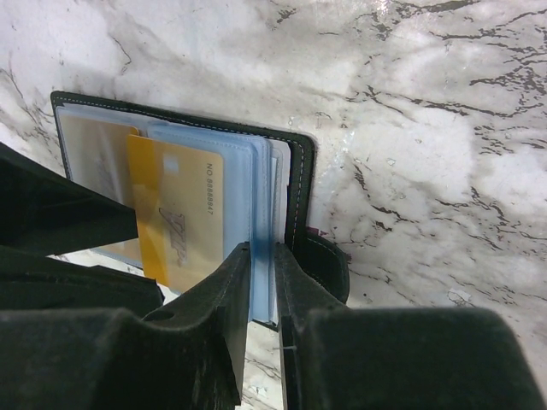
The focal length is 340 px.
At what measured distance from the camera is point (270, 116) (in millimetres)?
135

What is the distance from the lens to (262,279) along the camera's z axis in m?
0.160

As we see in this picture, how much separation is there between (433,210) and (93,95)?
0.177m

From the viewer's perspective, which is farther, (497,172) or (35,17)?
(35,17)

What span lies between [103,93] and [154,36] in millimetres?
49

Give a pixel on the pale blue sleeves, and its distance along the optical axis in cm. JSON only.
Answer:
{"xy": [261, 196], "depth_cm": 14.2}

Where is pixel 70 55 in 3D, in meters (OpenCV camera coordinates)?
(-0.110, -0.081, 0.176)

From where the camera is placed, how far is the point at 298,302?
0.265 ft

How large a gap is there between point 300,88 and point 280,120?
1.5cm

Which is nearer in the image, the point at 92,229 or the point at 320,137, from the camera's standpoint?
the point at 320,137

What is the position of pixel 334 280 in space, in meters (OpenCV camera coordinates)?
(0.025, 0.031, 0.142)

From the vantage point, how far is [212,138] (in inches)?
5.58

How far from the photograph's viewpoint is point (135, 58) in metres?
0.156

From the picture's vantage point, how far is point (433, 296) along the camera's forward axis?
0.130 metres

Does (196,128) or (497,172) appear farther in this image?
(196,128)

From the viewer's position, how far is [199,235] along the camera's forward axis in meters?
0.163

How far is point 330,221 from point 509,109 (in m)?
0.072

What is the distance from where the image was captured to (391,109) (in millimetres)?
112
